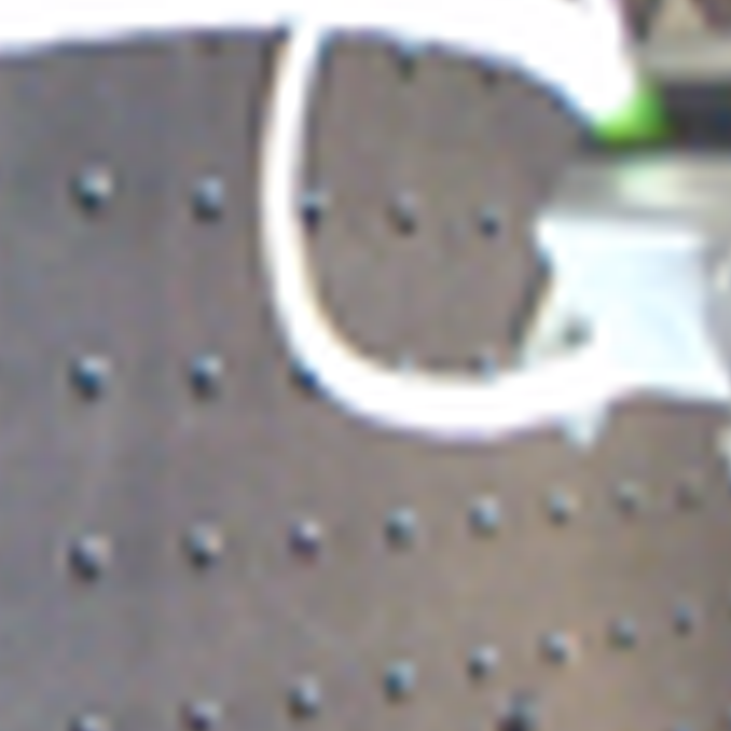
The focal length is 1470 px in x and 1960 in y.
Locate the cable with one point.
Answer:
[282, 199]

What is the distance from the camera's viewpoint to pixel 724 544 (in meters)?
0.38

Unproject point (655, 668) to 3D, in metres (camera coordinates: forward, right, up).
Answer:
(0.361, 0.072, -0.057)

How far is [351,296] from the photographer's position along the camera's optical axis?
297mm

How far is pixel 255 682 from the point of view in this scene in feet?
0.93

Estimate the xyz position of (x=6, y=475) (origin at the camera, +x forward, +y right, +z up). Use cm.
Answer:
(24.8, -6.2, -1.5)

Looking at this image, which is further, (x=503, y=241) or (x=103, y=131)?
(x=503, y=241)

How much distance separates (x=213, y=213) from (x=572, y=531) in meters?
0.11

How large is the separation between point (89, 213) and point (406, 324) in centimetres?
7.6

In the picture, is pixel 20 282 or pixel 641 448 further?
pixel 641 448

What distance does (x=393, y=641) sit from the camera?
30.6cm

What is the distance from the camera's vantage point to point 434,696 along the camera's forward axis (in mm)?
314

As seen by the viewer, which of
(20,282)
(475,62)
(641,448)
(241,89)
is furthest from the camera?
(641,448)

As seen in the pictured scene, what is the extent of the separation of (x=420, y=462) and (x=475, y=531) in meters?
0.02

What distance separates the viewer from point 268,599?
28.5 centimetres

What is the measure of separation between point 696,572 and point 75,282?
0.18 metres

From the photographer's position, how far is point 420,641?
31.0cm

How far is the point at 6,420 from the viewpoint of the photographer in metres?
0.25
